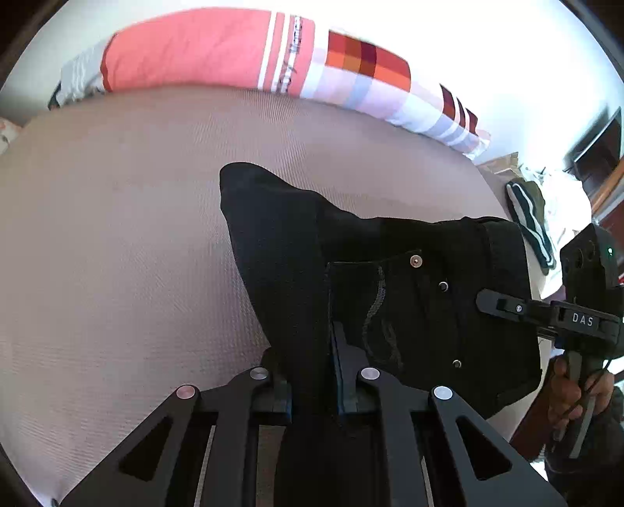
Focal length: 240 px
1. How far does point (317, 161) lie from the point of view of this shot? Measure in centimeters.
27.6 cm
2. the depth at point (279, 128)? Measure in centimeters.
28.6 cm
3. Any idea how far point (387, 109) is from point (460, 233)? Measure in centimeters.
34.3 cm
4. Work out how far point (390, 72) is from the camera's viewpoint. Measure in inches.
12.1 in
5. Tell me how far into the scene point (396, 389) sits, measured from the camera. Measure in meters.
0.067 m
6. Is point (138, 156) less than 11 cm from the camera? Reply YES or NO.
NO
